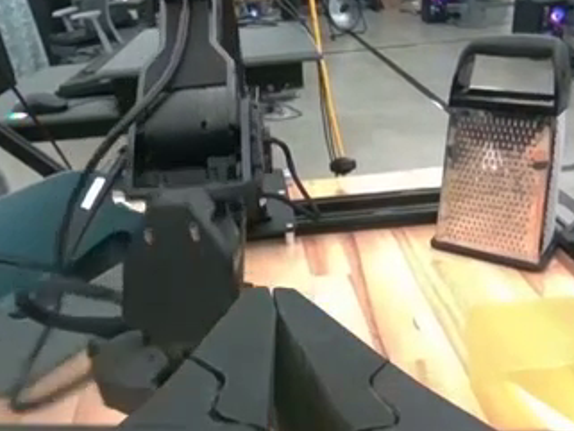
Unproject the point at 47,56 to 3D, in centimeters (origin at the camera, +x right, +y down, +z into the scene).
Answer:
(-206.3, -137.0, 477.8)

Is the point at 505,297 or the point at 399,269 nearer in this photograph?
the point at 505,297

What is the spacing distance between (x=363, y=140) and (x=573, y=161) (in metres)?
1.140

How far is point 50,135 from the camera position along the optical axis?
1159 millimetres

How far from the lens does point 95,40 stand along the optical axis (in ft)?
16.126

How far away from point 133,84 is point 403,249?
69.2 centimetres

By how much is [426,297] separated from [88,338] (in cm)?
35.7

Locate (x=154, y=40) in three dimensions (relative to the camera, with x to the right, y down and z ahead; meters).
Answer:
(-0.344, -0.453, 1.467)

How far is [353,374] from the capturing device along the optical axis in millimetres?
72

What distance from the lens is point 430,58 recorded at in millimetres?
5505

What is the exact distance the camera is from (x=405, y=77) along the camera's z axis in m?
4.797

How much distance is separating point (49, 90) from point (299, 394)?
136.3 cm

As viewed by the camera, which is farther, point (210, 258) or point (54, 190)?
point (54, 190)

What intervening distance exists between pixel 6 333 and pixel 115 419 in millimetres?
122

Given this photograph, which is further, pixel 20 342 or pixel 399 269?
pixel 399 269

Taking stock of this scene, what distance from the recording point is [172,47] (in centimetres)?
36.6

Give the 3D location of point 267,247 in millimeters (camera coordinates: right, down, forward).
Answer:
(-27, 41, 749)

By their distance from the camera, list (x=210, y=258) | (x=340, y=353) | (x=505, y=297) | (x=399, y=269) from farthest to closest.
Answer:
(x=399, y=269) > (x=505, y=297) > (x=210, y=258) > (x=340, y=353)

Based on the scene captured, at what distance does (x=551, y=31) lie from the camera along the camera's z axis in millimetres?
5064

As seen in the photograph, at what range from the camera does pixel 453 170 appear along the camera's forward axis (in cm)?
69.5

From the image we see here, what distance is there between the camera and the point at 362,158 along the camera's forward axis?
11.125 feet

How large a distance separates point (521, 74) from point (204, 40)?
41.5 centimetres

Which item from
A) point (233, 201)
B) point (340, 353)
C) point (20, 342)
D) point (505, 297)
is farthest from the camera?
point (505, 297)
